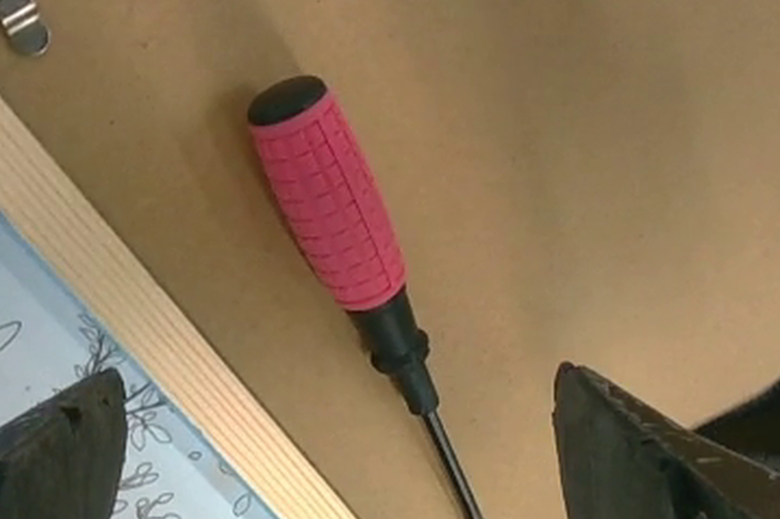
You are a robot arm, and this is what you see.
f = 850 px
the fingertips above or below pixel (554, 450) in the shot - above
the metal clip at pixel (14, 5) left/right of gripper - left
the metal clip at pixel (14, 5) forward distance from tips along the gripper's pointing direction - 6.7 cm
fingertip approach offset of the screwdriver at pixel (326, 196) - 5.7 cm
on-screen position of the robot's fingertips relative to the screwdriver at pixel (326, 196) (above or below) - below
